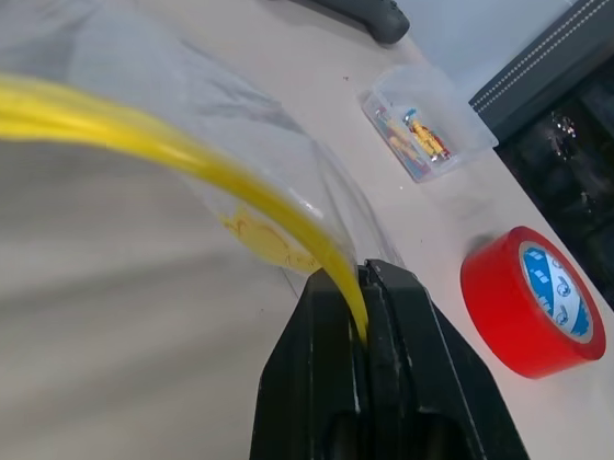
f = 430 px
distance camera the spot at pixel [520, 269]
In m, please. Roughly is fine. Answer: Roughly 0.30 m.
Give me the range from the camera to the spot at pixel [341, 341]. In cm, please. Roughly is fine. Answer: 6 cm from the camera.
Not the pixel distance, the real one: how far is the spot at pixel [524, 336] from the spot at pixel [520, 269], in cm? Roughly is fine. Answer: That's roughly 5 cm.
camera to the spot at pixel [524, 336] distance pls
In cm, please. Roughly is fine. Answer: About 29 cm.
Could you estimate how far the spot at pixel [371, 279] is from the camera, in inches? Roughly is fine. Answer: About 3 in.
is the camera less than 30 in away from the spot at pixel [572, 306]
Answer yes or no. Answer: Yes
